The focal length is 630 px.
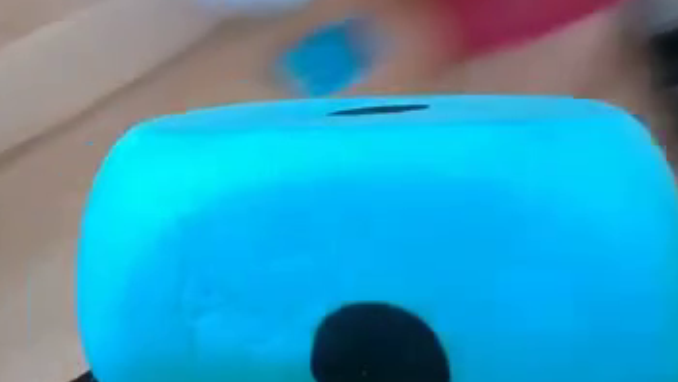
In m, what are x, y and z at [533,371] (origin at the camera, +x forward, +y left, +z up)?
(0.068, -0.021, -0.020)

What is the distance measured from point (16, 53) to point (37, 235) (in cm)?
7.7

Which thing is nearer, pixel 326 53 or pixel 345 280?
pixel 345 280

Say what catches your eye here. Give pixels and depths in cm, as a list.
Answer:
- teal die (382, 353): 7.0 cm

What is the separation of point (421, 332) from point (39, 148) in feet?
0.784

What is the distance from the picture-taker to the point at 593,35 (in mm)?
584

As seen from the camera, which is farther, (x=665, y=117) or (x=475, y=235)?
(x=665, y=117)

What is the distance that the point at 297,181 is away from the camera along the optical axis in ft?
0.228

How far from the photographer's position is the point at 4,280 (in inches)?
9.66

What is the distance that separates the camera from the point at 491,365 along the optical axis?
6.8cm

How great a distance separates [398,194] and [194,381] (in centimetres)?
3.2

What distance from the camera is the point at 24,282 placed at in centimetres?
25.0

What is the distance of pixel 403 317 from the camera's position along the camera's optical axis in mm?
69

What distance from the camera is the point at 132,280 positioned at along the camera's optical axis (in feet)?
0.235

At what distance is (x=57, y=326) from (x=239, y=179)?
222mm

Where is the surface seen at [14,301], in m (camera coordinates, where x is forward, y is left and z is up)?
(0.247, 0.132, -0.045)

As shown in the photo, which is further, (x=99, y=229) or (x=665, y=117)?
(x=665, y=117)

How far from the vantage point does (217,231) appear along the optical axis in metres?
0.070
